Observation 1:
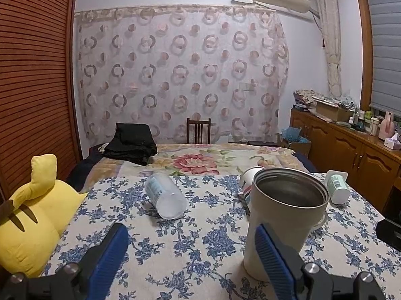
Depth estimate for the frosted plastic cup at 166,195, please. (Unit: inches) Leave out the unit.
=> 13.6
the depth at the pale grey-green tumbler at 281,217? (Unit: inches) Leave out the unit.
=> 7.1
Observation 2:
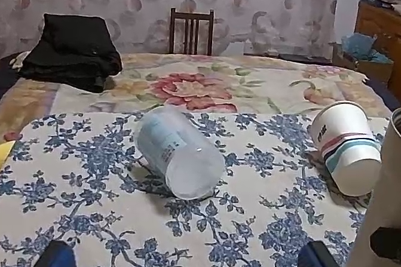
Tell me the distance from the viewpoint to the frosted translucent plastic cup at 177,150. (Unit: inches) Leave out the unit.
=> 12.1
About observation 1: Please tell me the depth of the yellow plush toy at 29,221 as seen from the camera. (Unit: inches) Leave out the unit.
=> 17.5
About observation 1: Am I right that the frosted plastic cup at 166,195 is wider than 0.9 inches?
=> yes
